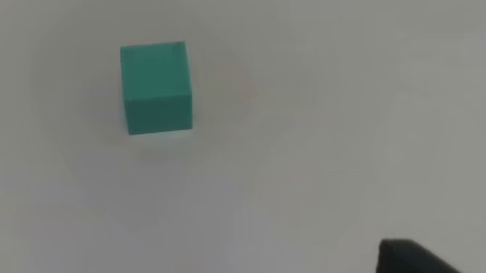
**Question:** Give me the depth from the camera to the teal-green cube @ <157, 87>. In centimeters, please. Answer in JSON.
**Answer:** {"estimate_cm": 38.2}

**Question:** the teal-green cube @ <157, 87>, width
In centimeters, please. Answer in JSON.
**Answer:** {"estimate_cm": 4.0}

